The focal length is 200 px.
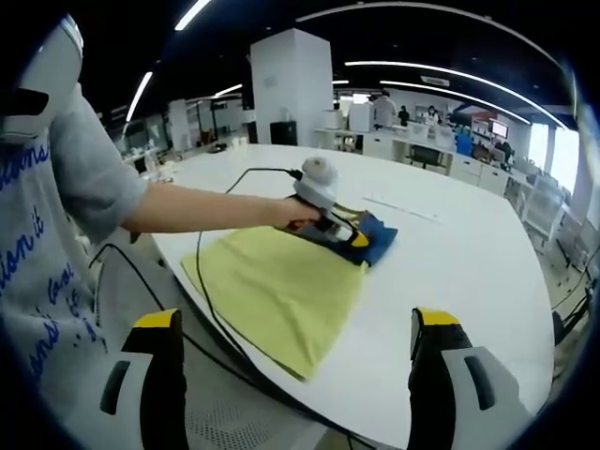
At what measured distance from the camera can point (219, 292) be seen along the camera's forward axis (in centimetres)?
33.7

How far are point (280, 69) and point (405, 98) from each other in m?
4.854

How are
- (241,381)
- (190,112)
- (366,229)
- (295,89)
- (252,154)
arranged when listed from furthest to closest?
(190,112) → (295,89) → (252,154) → (366,229) → (241,381)

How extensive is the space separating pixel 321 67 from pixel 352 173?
2.981 m

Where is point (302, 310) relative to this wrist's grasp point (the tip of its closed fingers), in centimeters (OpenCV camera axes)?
(-0.2, 7.9, 16.5)

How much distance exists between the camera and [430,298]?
282 millimetres

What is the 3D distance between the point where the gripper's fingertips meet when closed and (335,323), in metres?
0.176

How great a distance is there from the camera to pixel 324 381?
0.197 meters

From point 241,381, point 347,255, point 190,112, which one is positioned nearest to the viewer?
point 241,381

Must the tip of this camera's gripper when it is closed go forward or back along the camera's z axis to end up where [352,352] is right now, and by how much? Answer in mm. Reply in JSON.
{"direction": "forward", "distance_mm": 101}

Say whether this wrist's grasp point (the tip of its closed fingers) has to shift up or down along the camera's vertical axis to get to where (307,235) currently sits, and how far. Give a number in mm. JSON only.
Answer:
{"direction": "up", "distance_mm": 31}

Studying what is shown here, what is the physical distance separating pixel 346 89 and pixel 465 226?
6766 mm

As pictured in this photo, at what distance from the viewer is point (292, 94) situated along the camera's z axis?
2.526m

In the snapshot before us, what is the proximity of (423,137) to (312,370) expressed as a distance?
2535 millimetres

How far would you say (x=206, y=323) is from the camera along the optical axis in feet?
0.985

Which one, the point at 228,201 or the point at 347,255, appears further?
the point at 347,255

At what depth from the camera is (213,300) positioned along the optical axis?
1.047ft

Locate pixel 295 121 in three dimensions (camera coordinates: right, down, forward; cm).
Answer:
(-1.0, -158.0, 272.7)

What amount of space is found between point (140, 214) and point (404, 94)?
23.951ft

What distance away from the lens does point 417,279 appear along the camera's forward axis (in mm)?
325

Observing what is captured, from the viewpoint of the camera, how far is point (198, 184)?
883 mm

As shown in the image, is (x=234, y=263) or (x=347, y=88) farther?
(x=347, y=88)

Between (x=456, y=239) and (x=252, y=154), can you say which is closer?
(x=456, y=239)

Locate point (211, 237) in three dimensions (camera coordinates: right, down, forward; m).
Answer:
(-0.224, 0.033, 0.491)

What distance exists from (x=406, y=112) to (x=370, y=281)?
21.748ft

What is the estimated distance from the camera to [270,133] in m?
2.854

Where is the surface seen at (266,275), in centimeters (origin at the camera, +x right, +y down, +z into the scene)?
(-5.7, 9.5, 36.9)
